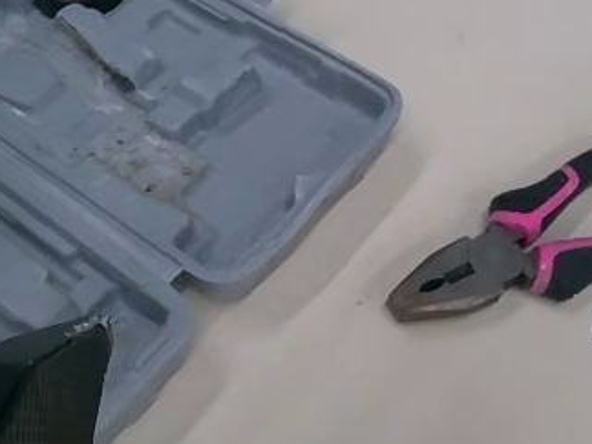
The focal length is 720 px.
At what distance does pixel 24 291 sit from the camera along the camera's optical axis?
0.241 m

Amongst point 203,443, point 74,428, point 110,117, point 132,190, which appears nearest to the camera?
point 74,428

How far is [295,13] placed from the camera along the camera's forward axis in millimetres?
357

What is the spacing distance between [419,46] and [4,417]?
0.310m

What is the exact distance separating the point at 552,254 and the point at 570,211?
0.128ft

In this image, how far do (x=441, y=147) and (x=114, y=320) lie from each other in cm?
15.5

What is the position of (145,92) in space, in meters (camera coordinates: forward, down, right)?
(0.309, -0.055, -0.065)

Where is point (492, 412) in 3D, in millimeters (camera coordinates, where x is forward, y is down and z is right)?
(242, 65, 67)

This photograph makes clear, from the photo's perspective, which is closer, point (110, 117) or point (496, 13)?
point (110, 117)

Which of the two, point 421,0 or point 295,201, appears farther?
point 421,0

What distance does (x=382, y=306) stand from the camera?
0.862 ft

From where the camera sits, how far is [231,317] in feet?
0.843

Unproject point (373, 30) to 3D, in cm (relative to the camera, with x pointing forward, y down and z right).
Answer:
(35.2, -9.2, 3.7)

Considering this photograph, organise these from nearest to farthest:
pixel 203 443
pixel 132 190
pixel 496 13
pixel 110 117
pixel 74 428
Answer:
1. pixel 74 428
2. pixel 203 443
3. pixel 132 190
4. pixel 110 117
5. pixel 496 13

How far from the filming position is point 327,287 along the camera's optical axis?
0.266 meters

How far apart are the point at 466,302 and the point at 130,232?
0.123m

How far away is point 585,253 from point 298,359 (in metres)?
0.113

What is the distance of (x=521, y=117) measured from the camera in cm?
32.1

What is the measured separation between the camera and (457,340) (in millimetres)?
256

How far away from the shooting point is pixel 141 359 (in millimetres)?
221

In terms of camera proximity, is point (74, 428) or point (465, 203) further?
point (465, 203)

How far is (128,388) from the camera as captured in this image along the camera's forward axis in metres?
0.215

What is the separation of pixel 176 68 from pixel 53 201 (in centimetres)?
8.8
